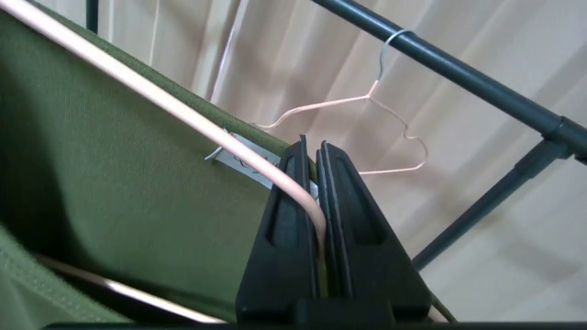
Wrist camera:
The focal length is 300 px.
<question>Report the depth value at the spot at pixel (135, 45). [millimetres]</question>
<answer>795 millimetres</answer>
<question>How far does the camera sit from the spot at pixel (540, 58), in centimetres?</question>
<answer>46.2 centimetres</answer>
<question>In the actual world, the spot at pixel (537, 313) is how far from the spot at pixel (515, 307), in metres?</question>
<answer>0.041 metres</answer>
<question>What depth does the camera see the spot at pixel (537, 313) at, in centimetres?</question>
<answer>67.6 centimetres</answer>
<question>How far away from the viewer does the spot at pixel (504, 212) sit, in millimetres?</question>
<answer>603 millimetres</answer>
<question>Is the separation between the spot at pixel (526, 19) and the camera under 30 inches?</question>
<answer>yep</answer>
